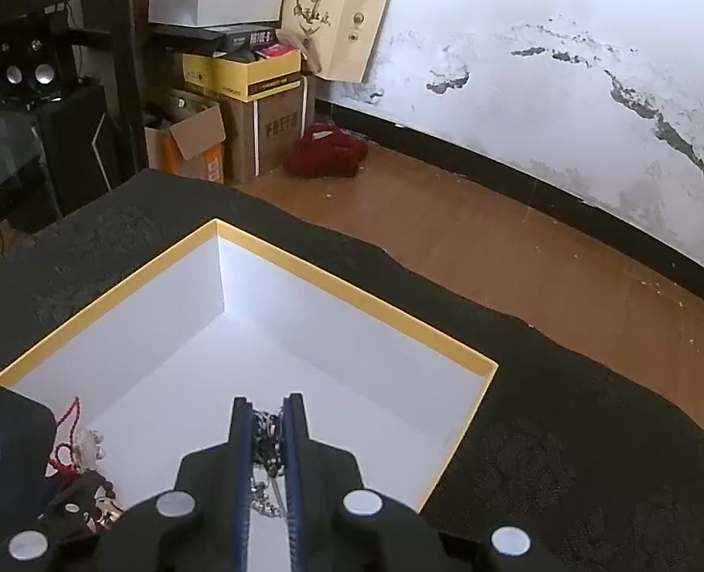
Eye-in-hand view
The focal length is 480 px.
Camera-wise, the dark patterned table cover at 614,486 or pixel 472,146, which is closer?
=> dark patterned table cover at 614,486
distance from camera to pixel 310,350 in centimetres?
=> 39
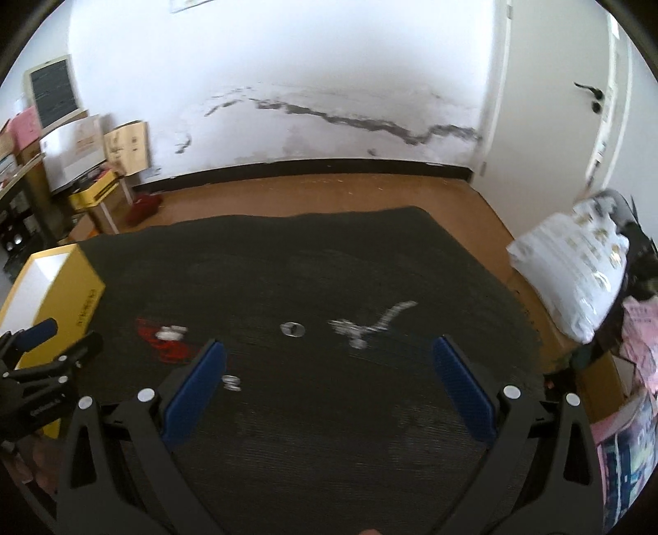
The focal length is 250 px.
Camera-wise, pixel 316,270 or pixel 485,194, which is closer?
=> pixel 316,270
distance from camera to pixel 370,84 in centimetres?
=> 117
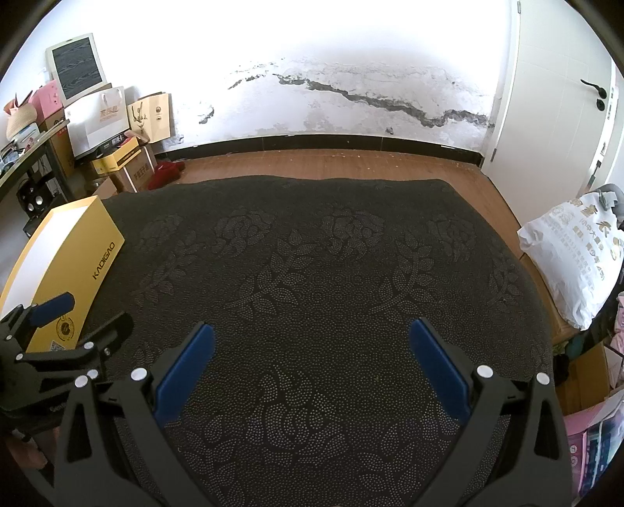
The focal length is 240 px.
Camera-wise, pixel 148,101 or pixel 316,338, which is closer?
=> pixel 316,338
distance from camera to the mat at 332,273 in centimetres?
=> 29
